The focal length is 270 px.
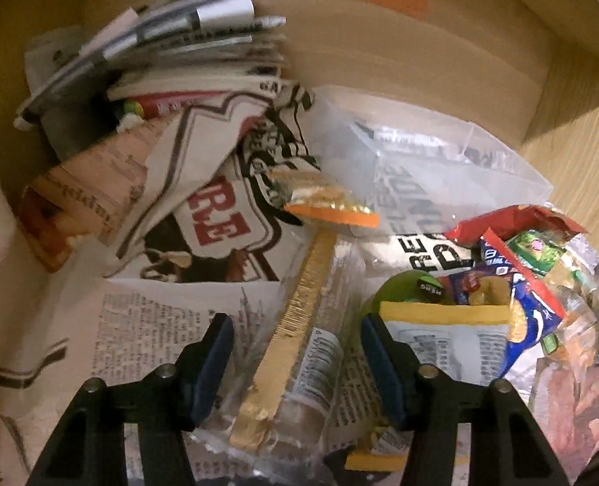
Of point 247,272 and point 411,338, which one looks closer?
point 411,338

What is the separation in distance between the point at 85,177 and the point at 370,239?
245 millimetres

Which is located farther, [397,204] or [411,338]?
[397,204]

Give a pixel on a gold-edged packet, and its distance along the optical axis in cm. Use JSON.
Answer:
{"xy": [294, 339], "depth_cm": 9.9}

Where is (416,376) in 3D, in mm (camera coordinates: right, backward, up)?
(37, -71, -41)

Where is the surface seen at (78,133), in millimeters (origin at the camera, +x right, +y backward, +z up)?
(-255, -214, 130)

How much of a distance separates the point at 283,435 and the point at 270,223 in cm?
14.8

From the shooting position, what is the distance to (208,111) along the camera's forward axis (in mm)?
195

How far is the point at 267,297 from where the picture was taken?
0.489ft

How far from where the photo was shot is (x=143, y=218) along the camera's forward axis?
175 millimetres

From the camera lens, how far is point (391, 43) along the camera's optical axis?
27.9cm

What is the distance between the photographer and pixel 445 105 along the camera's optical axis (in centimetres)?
35.2

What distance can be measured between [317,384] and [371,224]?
3.68 inches

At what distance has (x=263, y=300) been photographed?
147 mm

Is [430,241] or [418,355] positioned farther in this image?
[430,241]

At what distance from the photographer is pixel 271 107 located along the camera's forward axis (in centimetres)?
23.7

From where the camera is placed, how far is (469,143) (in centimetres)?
32.7

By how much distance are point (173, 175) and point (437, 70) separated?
0.389m
